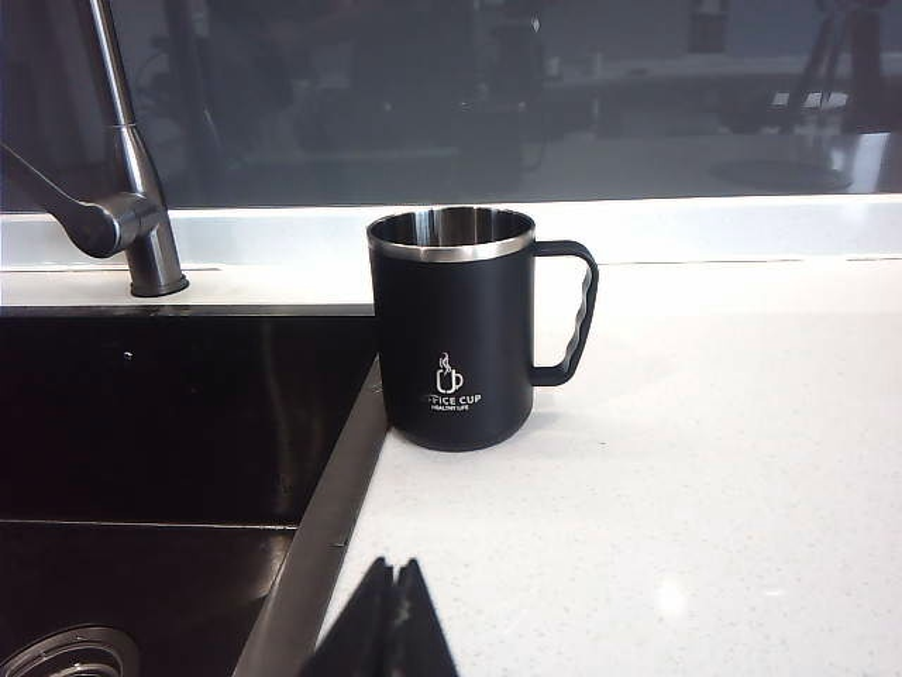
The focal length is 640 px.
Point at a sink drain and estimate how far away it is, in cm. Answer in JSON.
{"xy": [71, 655], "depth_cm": 46.3}
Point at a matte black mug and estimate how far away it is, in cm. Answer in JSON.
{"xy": [457, 329], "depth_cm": 29.8}
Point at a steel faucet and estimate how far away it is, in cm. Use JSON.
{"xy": [126, 169], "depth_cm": 53.3}
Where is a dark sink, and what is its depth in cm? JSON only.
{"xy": [155, 422], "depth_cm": 54.4}
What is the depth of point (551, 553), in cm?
26.2
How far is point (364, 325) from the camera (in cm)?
49.1
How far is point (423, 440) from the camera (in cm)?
33.0
